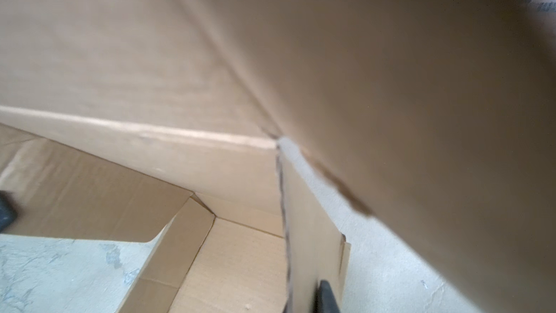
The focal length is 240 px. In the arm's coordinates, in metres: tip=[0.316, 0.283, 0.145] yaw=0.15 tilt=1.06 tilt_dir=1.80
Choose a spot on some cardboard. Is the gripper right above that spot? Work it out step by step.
Cardboard: at (78, 196)
Where the gripper would land: (307, 292)
Offset right in the picture ~ -0.128 m
Offset up in the picture ~ 0.048 m
Picture right, in the arm's axes = (cos(yaw), sin(yaw)) = (cos(0.15), sin(0.15)) = (0.989, 0.149)
Picture up, in the arm's axes = (-sin(yaw), cos(yaw)) = (-0.149, 0.989)
Move = offset right * picture right + offset up * picture up = -0.128 * (0.989, 0.149) + 0.048 * (-0.149, 0.989) = (-0.134, 0.028) m
New position = tip + move = (0.316, 0.283) + (-0.134, 0.028) = (0.182, 0.311) m
Distance to move = sqrt((-0.134)**2 + 0.028**2) = 0.137 m
Lined up (within 0.02 m)? 0.137 >= 0.02, so no
